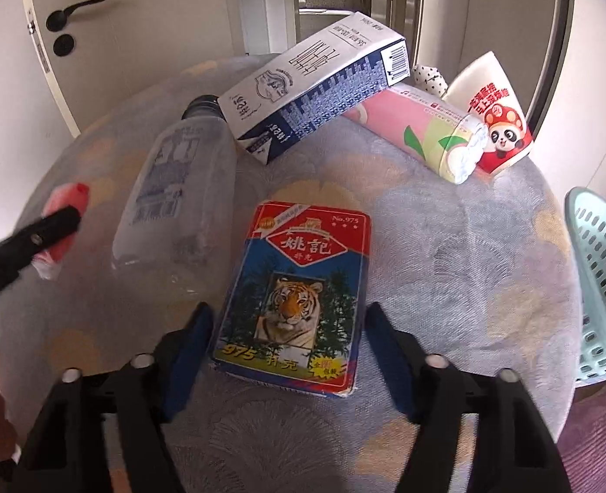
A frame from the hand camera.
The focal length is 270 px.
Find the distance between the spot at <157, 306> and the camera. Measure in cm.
It's 12.6 cm away.
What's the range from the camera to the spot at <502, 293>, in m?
The depth is 0.120 m.
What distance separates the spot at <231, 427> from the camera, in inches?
I'd say 3.7 in.
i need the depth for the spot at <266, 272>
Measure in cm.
Its depth is about 11.6 cm.
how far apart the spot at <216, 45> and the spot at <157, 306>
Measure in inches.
My estimate is 41.2 in.
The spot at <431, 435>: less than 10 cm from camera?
Yes
